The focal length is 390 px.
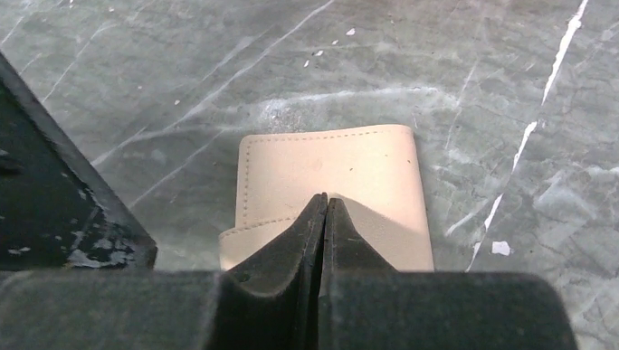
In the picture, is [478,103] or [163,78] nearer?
[478,103]

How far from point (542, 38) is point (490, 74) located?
33 mm

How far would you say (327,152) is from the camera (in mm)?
154

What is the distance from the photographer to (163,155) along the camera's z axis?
0.565 ft

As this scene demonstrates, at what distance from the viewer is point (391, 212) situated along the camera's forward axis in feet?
0.47

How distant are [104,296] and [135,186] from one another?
14.6cm

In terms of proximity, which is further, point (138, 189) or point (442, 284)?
point (138, 189)

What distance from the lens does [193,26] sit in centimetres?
19.3

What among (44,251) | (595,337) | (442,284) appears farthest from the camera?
(595,337)

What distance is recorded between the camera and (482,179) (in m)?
0.15

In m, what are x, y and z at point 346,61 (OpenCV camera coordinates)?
(0.017, -0.052, 0.178)

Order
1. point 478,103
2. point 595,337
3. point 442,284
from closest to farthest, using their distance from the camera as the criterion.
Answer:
point 442,284, point 595,337, point 478,103

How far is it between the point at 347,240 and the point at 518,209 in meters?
0.09

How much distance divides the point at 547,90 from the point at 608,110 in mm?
26

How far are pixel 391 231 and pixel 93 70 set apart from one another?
0.511 feet

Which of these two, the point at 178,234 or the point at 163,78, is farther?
the point at 163,78

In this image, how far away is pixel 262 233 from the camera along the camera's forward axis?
5.80 inches

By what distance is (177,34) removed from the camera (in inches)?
7.56

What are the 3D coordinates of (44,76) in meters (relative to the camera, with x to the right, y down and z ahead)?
(-0.124, -0.047, 0.192)

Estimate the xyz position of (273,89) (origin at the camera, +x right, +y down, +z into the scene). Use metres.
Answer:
(-0.016, -0.038, 0.177)

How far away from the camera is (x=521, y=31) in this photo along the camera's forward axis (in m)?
0.17

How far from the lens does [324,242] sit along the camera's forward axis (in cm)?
10.1
